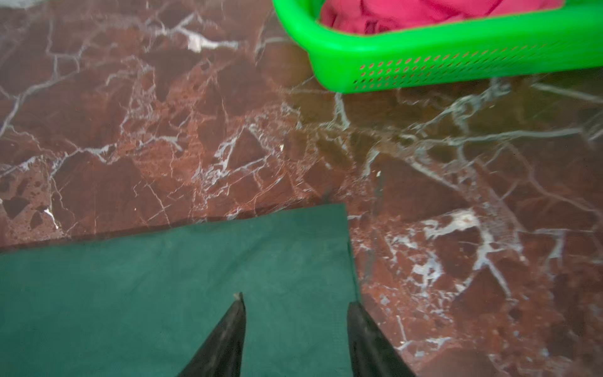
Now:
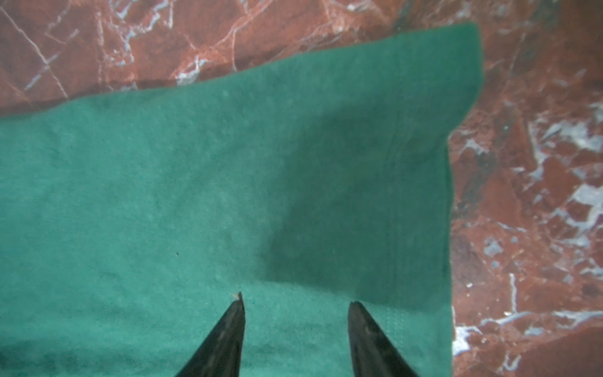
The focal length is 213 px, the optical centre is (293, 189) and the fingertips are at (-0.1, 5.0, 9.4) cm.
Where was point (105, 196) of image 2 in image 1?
[180, 275]
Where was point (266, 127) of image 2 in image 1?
[268, 240]
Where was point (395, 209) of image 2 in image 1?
[330, 279]
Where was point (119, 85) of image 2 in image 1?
[198, 218]
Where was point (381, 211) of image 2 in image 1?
[325, 280]
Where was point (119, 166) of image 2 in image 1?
[193, 259]
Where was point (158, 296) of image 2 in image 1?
[197, 341]
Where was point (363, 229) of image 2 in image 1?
[317, 291]
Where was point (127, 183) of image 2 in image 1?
[196, 267]
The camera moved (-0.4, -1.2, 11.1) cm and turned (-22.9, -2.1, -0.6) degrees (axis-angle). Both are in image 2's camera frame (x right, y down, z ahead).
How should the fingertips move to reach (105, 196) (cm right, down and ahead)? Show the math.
Match in image 1: (180, 275)
Lens distortion: small
Without the rotation = (180, 275) rotated by (22.9, 2.1, 0.6) degrees = (197, 184)
Parallax in x = 197 - 105 = 92 px
Pixels from centre = 197 - 293 = -96 px
Depth = (focal length * move right - pixels from centre * move ahead) / parallax = (213 * (-0.4) - (-96) * 11.1) / 92 = (-85.2 - (-1065.6)) / 92 = 980.4 / 92 = 10.7 cm
Right of the camera = (x - centre x) * depth / focal length = (105 - 293) * 10.7 / 213 = -9.4 cm
Down from the camera = (y - centre y) * depth / focal length = (196 - 189) * 10.7 / 213 = 0.4 cm
Offset = (right, down, depth) - fingertips = (-9.4, 0.4, 10.7) - (-0.1, 5.0, 9.4) = (-9.3, -4.6, 1.3) cm
Between the fingers? no
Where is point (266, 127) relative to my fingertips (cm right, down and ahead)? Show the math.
Match in image 1: (268, 240)
Lens distortion: small, but non-square pixels can throw off triangulation
Depth by eye ~ 9.6 cm
Right of the camera ~ -1.2 cm
Down from the camera ~ -2.6 cm
Offset = (right, down, depth) - fingertips = (-1.2, -2.6, 9.6) - (-0.1, 5.0, 9.4) = (-1.1, -7.6, 0.2) cm
Between the fingers? no
